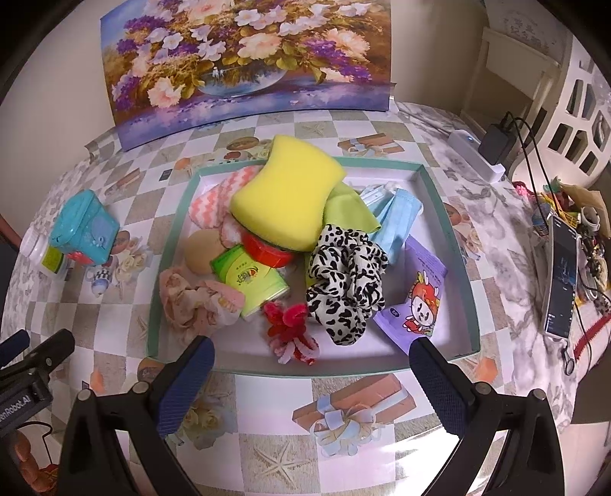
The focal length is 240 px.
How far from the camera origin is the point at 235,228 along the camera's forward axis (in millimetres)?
208

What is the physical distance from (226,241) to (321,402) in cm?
16.8

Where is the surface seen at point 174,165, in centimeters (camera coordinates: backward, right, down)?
(-31.3, -22.4, -17.0)

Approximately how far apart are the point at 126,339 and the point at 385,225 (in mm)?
302

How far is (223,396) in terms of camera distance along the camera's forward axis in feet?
0.570

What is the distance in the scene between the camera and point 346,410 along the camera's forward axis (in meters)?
0.168

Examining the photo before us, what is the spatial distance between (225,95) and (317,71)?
175 mm

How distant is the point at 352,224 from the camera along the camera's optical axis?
20.4 centimetres

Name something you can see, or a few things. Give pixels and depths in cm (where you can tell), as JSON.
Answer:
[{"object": "purple packet", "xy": [420, 298], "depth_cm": 16.9}, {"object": "green tissue pack", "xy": [248, 279], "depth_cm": 19.2}, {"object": "red fuzzy tie", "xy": [286, 324]}, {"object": "phone", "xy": [559, 279]}, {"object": "yellow sponge", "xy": [286, 194], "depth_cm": 17.4}, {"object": "pink zigzag cloth", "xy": [214, 198], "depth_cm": 24.9}]

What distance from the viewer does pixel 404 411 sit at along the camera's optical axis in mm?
164

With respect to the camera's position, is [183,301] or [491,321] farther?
[491,321]

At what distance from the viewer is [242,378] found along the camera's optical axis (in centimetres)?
18.2

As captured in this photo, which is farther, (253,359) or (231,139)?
(231,139)

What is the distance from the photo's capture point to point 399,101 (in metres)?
0.407

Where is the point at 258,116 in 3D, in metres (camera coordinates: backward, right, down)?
(-0.368, -0.097, -0.287)

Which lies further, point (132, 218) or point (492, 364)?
point (132, 218)

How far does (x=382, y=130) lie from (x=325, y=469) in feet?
1.510

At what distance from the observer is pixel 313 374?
0.181 m
